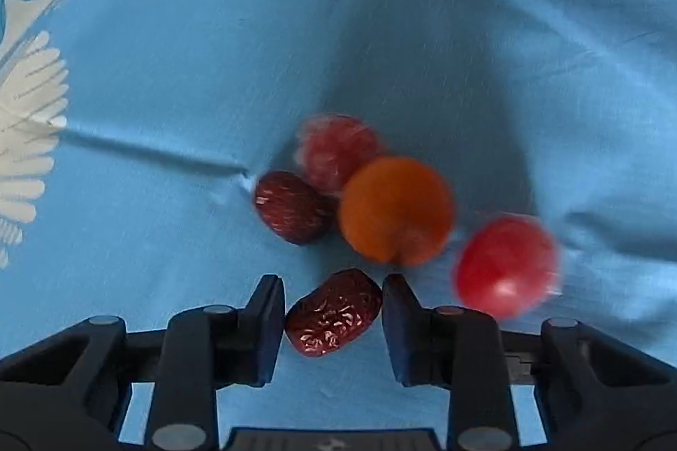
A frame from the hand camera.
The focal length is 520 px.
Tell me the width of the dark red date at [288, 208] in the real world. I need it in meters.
Approximately 0.021m.
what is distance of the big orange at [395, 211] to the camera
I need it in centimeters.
Approximately 14.6cm.
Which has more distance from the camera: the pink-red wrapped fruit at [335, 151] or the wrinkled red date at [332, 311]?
The pink-red wrapped fruit.
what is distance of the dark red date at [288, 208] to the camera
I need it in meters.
Approximately 0.174m.
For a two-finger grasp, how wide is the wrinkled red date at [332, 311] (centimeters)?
Approximately 1.8cm.
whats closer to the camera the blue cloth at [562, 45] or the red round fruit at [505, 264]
The red round fruit.
